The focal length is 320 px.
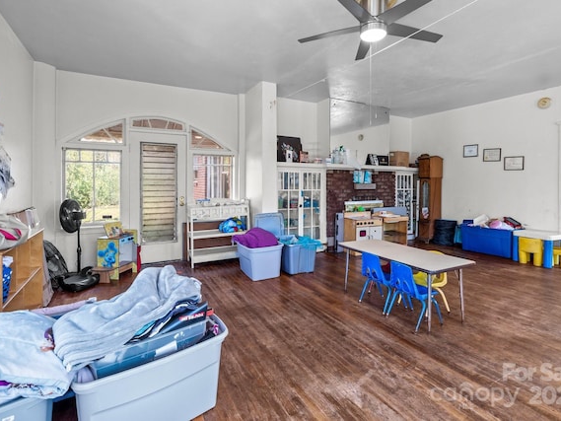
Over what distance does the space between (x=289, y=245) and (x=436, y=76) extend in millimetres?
3830

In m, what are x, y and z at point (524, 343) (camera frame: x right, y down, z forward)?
(2.24, 1.22, 2.85)

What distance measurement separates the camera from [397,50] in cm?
436

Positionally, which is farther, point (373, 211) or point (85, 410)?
point (373, 211)

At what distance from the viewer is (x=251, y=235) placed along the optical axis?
16.3ft

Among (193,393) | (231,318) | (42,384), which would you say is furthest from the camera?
(231,318)

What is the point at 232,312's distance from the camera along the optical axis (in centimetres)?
368

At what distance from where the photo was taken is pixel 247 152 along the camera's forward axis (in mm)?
6317

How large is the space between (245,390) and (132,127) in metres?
4.87

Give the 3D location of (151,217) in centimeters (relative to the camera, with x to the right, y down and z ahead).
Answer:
(-236, 13, 587)

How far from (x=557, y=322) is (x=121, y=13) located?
5.69m

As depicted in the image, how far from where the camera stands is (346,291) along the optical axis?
4336 millimetres

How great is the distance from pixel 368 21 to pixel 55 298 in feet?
16.1

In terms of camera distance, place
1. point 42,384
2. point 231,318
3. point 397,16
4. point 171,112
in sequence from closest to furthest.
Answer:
point 42,384
point 397,16
point 231,318
point 171,112

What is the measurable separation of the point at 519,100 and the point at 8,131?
8.48m

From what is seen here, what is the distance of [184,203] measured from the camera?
19.8 ft

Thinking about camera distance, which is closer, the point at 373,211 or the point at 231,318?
the point at 231,318

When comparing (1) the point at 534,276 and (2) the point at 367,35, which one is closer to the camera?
(2) the point at 367,35

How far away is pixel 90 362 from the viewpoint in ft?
5.19

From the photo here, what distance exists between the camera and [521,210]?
637 cm

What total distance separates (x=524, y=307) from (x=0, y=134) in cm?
623

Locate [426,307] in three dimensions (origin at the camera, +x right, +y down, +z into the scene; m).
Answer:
(1.54, 1.02, 3.29)

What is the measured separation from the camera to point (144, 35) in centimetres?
397
